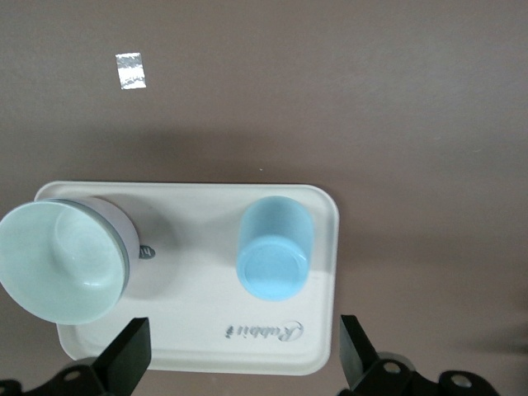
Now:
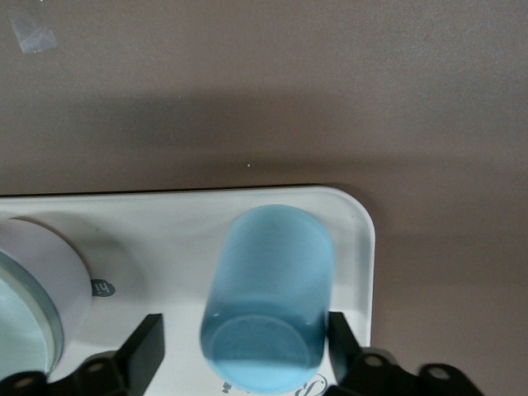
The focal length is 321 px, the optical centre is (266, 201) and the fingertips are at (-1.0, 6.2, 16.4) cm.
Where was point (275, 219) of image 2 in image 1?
[278, 202]
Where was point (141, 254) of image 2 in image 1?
[179, 227]
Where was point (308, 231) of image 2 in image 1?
[298, 211]
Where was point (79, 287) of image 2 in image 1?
[135, 247]
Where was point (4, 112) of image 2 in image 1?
[100, 124]
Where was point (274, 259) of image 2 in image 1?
[280, 220]
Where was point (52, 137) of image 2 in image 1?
[130, 144]
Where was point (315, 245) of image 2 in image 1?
[302, 219]
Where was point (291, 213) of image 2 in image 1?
[288, 200]
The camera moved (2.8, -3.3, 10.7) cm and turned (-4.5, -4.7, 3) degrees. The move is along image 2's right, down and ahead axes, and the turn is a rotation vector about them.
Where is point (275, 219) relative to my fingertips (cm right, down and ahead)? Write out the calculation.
Match in image 1: (278, 202)
Lens distortion: small
With the camera's turn undone = (278, 202) rotated by (4.5, 4.7, -3) degrees = (304, 175)
Disparity in y = 175 - 219 = -44 px
Pixels from centre = 175 - 201 = -26 px
Depth = (focal length * move down - pixels from centre * move ahead) / disparity = (321 * (-3.3) - (-26) * 10.7) / (-44) = (-1059.3 - (-278.2)) / (-44) = -781.1 / (-44) = 17.8 cm
Right of the camera = (x - centre x) * depth / focal length = (275 - 266) * 17.8 / 321 = 0.5 cm
Down from the camera = (y - centre y) * depth / focal length = (219 - 201) * 17.8 / 321 = 1.0 cm
From the fingertips = (right, down, depth) - fingertips = (0.5, 1.0, 17.8) - (-1.0, 6.2, 16.4) = (1.5, -5.2, 1.4) cm
Would the fingertips close on that exact spot? no
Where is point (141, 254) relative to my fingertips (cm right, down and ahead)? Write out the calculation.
Match in image 1: (179, 227)
Lens distortion: small
With the camera's turn undone = (179, 227) rotated by (4.5, 4.7, -3) degrees = (208, 205)
Disparity in x = 208 - 141 = 67 px
Pixels from centre = 208 - 266 = -58 px
Depth = (focal length * move right - pixels from centre * move ahead) / disparity = (321 * 2.8 - (-58) * 10.7) / 67 = (898.8 - (-620.6)) / 67 = 1519.4 / 67 = 22.7 cm
Right of the camera = (x - centre x) * depth / focal length = (141 - 266) * 22.7 / 321 = -8.8 cm
Down from the camera = (y - centre y) * depth / focal length = (254 - 201) * 22.7 / 321 = 3.7 cm
From the fingertips = (right, down, depth) - fingertips = (-8.8, 3.7, 22.7) - (-1.0, 6.2, 16.4) = (-7.8, -2.5, 6.3) cm
Would the fingertips close on that exact spot? no
